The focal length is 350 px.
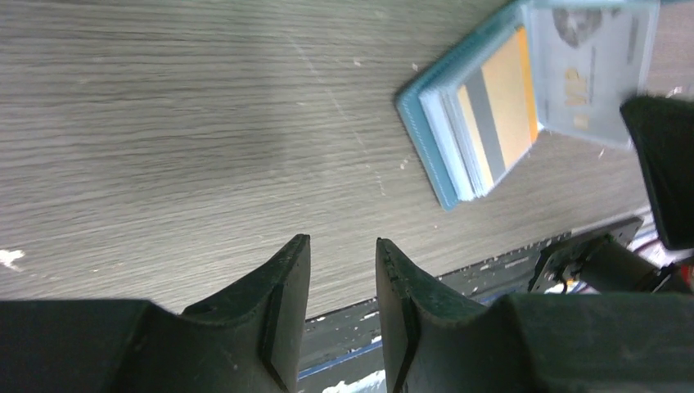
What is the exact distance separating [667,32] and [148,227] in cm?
38.4

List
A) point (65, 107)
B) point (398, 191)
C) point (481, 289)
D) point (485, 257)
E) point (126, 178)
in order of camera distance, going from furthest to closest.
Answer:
1. point (481, 289)
2. point (485, 257)
3. point (398, 191)
4. point (126, 178)
5. point (65, 107)

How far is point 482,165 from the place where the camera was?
0.22m

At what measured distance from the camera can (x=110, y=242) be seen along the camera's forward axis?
0.15 meters

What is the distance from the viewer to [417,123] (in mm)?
193

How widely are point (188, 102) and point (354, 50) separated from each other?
0.08 m

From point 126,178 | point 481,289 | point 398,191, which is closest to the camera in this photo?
point 126,178

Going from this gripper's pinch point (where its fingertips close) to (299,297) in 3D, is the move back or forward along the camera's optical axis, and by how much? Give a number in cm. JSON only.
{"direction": "back", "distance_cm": 3.6}

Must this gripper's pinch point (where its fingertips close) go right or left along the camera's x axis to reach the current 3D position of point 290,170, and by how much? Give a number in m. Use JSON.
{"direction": "left", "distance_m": 0.026}

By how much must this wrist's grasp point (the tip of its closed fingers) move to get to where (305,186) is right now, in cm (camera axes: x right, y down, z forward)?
(-1.9, -2.4, 3.9)

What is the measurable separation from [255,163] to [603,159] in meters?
0.34

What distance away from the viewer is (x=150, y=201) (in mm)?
154

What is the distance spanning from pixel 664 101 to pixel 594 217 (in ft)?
0.91

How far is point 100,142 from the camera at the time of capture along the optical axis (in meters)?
0.13

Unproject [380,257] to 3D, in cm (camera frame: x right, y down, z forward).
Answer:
(1.1, 1.9, 11.5)

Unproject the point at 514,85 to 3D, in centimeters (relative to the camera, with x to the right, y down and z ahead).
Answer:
(9.6, -6.5, 20.1)

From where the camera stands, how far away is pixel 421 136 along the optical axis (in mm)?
199

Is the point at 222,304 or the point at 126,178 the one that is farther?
the point at 126,178

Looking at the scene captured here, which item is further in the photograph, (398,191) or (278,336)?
(398,191)

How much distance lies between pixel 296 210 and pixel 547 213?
265 mm

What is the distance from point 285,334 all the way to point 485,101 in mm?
164

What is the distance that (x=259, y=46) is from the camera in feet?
0.46

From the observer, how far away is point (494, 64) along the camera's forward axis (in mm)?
185

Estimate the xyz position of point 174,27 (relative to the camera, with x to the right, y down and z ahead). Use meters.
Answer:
(-0.061, -0.061, 0.125)

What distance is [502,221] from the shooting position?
0.31 metres

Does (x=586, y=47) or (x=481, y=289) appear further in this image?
(x=481, y=289)

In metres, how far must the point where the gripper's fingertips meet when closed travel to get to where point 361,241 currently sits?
0.09
